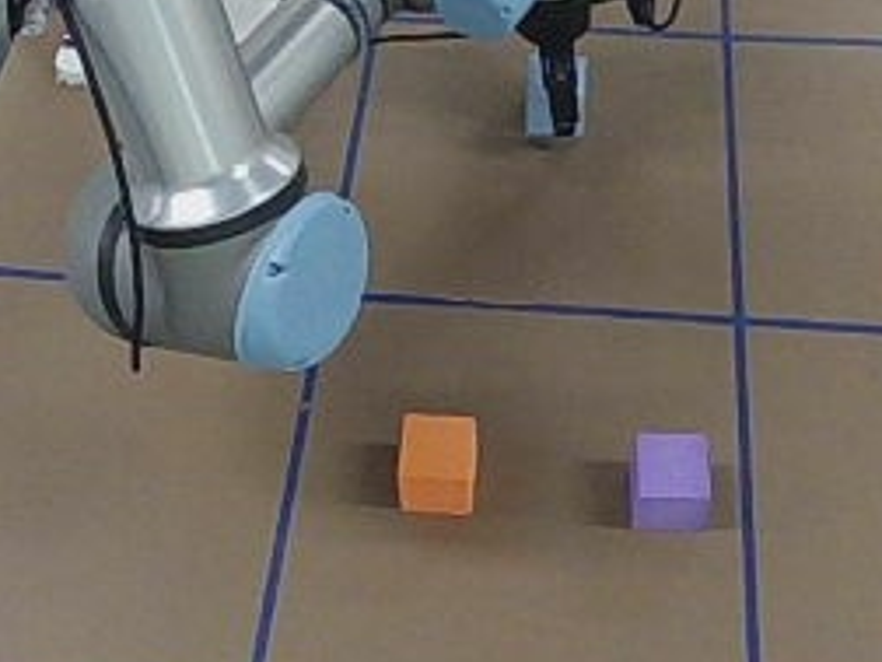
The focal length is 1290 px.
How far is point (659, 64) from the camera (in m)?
1.436
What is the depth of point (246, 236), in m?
0.779
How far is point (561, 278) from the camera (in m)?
1.260
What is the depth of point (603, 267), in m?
1.268
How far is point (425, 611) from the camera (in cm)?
106.2
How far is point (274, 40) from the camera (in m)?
1.025
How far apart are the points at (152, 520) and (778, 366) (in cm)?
58.1
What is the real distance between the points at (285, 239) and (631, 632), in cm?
47.0
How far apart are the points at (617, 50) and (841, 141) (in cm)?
26.9
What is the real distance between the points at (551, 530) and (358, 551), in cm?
16.4
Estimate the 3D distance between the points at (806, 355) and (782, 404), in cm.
6.4
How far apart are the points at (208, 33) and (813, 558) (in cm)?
66.5
